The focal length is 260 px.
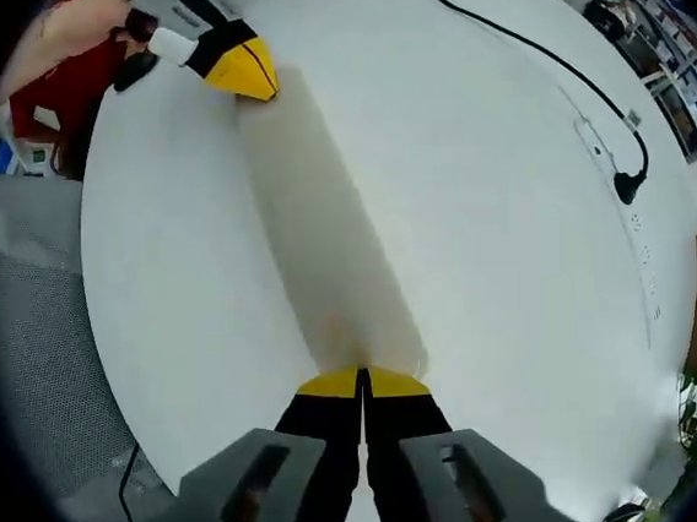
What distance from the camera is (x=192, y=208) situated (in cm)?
17.5

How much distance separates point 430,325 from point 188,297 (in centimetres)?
17.2

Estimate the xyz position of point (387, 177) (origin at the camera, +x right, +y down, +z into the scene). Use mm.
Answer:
(26, -57, 170)

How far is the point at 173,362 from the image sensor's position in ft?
0.527

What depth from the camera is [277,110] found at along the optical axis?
0.183m

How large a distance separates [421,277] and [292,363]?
10.0cm

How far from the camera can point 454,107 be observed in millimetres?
176

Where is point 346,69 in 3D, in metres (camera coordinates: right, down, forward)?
(-0.003, -0.172, 0.187)

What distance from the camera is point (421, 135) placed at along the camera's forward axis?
0.173 metres

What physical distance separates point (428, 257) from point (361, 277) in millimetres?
45

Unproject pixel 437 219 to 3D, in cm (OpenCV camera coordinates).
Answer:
(5.9, -2.7, 16.4)

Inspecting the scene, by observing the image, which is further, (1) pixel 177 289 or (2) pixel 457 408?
(1) pixel 177 289

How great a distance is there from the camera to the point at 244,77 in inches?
4.96

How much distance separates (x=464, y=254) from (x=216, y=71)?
0.202m

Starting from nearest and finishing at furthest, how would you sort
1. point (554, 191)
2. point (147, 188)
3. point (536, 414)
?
point (536, 414), point (554, 191), point (147, 188)

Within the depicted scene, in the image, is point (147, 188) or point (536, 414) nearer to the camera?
point (536, 414)

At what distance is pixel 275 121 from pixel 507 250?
20.1 cm

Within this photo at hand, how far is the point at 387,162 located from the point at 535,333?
0.548 ft

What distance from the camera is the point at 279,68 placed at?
0.192 m

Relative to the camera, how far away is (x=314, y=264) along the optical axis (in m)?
0.164

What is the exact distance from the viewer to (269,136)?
0.587ft

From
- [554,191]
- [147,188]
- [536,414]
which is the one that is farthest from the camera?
[147,188]

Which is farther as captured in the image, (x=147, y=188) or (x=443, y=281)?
(x=147, y=188)
